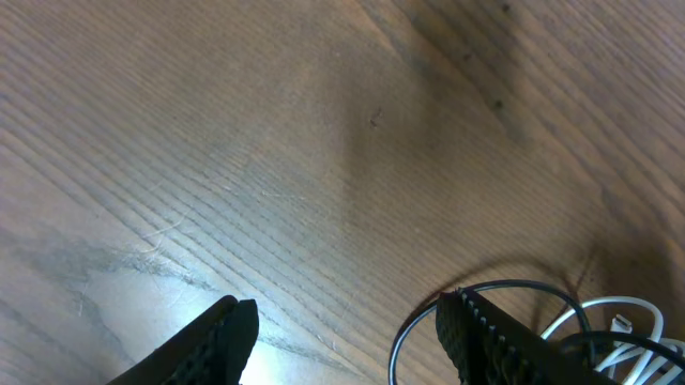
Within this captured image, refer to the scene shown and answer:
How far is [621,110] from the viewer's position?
23.0 cm

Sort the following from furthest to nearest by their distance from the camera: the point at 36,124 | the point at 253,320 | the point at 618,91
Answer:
the point at 618,91 > the point at 36,124 > the point at 253,320

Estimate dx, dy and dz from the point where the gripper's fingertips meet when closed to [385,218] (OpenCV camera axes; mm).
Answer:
(26, -18, 124)

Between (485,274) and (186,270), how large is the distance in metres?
0.188

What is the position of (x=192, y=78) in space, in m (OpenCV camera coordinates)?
(-0.091, -0.069, 0.205)

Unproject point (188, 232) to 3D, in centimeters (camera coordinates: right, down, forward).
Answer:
(-9.5, 2.3, 20.9)

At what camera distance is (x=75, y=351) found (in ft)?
0.680

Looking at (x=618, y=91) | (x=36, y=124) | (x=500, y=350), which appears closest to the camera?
(x=500, y=350)

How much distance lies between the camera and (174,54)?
204 mm

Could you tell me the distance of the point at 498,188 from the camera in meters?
0.224

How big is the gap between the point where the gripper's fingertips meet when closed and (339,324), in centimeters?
13.4

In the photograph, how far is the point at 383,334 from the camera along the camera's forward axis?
0.222 metres

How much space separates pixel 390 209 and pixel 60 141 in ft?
0.655

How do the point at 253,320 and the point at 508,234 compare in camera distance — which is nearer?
the point at 253,320

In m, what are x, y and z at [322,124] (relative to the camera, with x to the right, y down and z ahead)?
(-0.014, -0.043, 0.213)

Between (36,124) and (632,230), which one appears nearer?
(36,124)

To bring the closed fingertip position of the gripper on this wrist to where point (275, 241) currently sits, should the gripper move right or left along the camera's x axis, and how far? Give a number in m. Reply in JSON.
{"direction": "left", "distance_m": 0.042}

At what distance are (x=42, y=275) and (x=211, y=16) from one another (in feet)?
0.602

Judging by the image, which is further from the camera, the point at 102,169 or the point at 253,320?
the point at 102,169

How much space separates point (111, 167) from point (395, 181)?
0.170 metres

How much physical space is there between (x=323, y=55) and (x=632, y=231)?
23.7 cm

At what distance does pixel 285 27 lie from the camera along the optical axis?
0.685ft

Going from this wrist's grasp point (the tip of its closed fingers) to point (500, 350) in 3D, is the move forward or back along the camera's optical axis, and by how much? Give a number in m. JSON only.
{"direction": "back", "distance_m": 0.024}

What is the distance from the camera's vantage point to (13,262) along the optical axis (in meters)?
0.202

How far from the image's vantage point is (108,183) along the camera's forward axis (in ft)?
0.670

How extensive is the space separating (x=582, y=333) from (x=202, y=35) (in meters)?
0.307

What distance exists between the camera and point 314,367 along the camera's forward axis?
0.720ft
